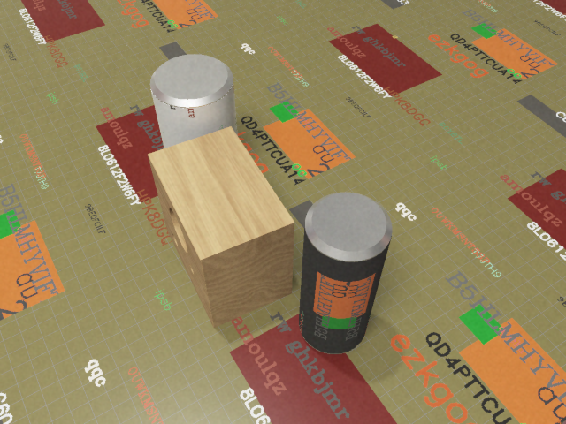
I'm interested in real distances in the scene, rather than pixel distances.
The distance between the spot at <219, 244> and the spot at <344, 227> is 9 cm.
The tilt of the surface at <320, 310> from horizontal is 90 degrees.
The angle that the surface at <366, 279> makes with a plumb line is 0 degrees.
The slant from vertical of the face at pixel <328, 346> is 0 degrees.
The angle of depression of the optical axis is 51 degrees.
